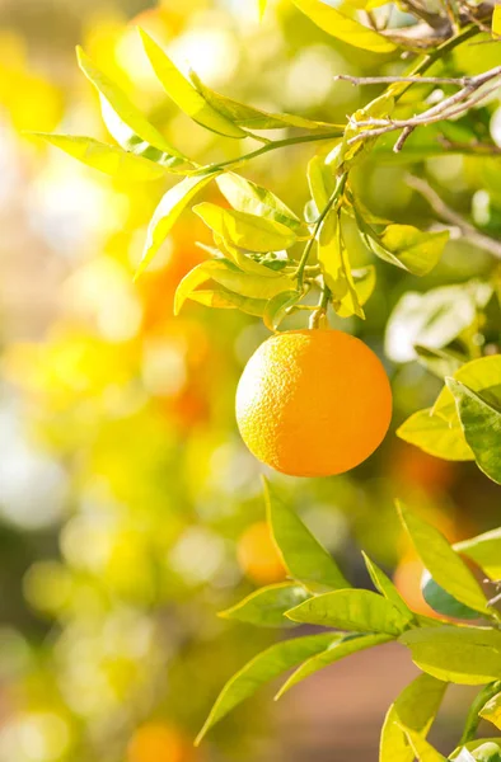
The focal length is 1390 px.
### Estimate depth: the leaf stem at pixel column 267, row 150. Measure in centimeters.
67.3 cm or so.

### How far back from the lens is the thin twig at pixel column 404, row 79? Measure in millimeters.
The depth is 633 mm.

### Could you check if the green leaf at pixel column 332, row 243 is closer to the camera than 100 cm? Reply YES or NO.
YES.

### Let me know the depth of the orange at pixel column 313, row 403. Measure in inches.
It's roughly 25.7 in from the lens.

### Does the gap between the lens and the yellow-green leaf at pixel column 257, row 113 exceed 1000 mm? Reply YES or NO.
NO.

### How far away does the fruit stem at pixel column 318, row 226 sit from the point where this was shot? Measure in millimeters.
Close to 670 mm.

